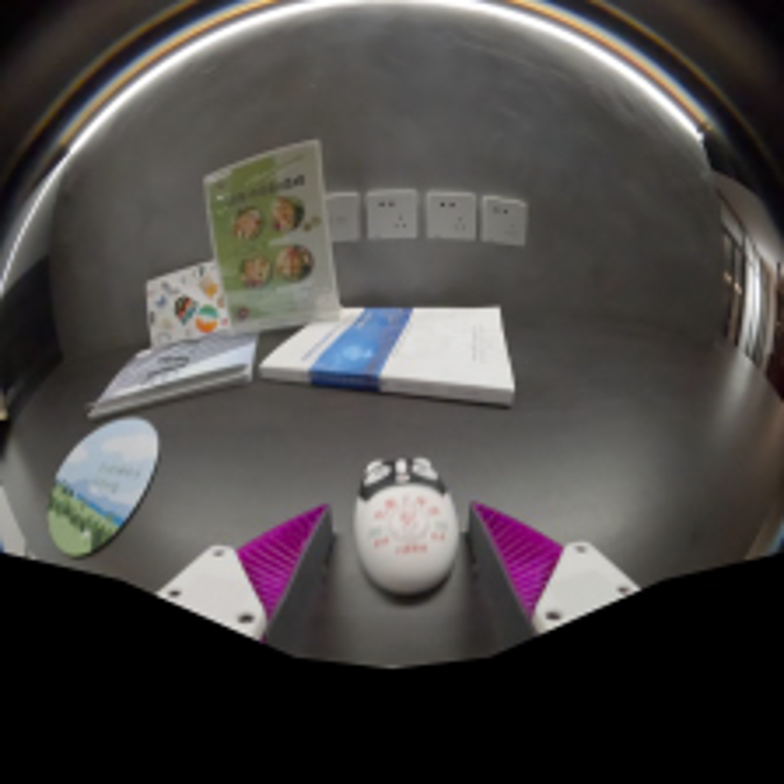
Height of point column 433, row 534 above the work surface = 3 centimetres
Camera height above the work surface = 18 centimetres
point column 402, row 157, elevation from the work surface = 30 centimetres
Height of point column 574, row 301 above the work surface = 4 centimetres
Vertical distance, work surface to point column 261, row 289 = 9 centimetres
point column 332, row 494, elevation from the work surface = 0 centimetres
